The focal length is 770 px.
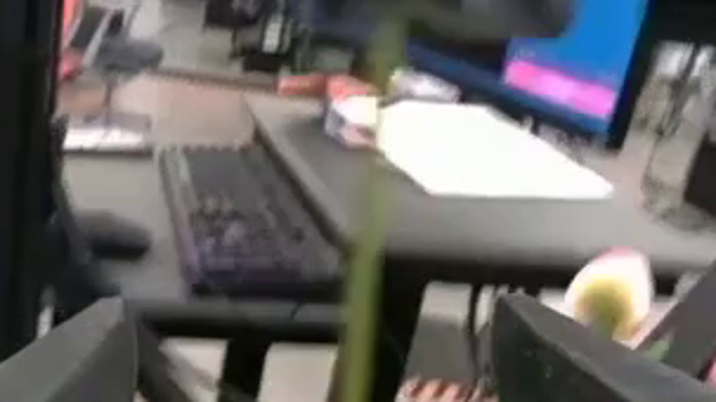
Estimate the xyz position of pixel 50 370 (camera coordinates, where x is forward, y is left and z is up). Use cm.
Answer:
(7.5, 3.2, -1.8)

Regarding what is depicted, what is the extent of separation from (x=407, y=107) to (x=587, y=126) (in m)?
0.505

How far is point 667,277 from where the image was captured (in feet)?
2.679

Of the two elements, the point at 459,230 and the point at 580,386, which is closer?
the point at 580,386

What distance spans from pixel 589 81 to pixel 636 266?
1.442ft

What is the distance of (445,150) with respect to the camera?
1.059m

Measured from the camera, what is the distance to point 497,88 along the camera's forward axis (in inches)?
33.53

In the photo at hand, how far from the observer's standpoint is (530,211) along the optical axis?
905 millimetres

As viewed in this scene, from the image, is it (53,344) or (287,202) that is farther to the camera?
(287,202)

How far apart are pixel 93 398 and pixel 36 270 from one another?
34.2cm

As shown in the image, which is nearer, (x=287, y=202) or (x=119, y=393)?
(x=119, y=393)

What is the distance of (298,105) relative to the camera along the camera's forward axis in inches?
47.74

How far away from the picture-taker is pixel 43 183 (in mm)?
378

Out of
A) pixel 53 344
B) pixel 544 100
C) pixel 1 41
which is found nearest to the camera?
pixel 53 344

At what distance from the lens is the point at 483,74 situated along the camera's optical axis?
0.872m

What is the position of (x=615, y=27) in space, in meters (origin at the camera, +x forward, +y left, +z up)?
(0.728, -0.228, 0.157)

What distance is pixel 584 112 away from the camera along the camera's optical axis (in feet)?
2.472

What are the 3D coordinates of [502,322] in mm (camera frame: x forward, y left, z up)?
(107, -19, -17)

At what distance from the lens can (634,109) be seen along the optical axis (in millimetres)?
709

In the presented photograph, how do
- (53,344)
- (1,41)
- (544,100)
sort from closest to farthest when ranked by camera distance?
(53,344) → (1,41) → (544,100)

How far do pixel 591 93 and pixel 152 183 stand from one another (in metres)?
0.534

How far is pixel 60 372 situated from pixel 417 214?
2.479ft

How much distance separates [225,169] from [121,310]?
0.908 meters
